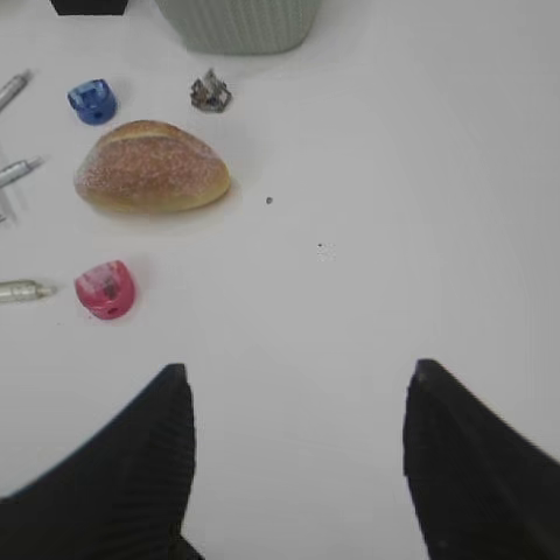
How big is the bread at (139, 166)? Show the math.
Real size ≈ 10.4 cm
Edges: (82, 166), (225, 166)
Size in the image = 225 - 82 = 143 px
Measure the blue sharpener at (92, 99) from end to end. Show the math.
Real size ≈ 4.0 cm
Edges: (84, 83), (103, 122)
Size in the image = √((103 - 84)² + (122 - 83)²) = 43 px
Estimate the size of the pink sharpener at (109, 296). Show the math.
Real size ≈ 4.0 cm
Edges: (95, 267), (119, 316)
Size in the image = √((119 - 95)² + (316 - 267)²) = 55 px
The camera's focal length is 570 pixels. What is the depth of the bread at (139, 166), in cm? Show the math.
Distance from the camera = focal length · real size / size in the image = 570 · 10.4 / 143 = 41.5 cm
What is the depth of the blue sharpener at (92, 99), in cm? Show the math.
Distance from the camera = focal length · real size / size in the image = 570 · 4.0 / 43 = 53.0 cm
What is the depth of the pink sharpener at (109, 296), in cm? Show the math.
Distance from the camera = focal length · real size / size in the image = 570 · 4.0 / 55 = 41.5 cm
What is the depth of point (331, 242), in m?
0.43
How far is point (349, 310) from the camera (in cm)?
40.0
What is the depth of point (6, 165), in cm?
49.6
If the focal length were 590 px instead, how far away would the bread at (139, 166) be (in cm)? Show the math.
Distance from the camera = focal length · real size / size in the image = 590 · 10.4 / 143 = 42.9 cm
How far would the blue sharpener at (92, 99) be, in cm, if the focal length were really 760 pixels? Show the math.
Distance from the camera = focal length · real size / size in the image = 760 · 4.0 / 43 = 70.7 cm
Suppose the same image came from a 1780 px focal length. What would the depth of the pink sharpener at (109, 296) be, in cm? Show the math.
Distance from the camera = focal length · real size / size in the image = 1780 · 4.0 / 55 = 129.5 cm
